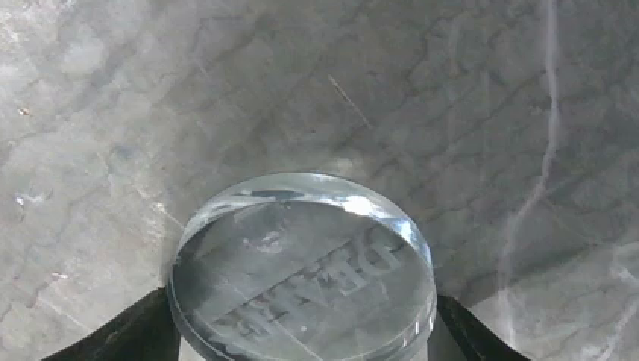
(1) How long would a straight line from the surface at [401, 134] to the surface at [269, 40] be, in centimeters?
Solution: 3.0 centimeters.
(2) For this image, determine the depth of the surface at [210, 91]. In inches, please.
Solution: 4.8 inches.
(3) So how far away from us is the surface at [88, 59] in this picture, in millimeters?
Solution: 120 millimeters.
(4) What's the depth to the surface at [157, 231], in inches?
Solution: 5.6 inches.
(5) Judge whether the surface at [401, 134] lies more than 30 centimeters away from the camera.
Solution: No.
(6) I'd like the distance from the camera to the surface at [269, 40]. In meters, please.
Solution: 0.116 meters.
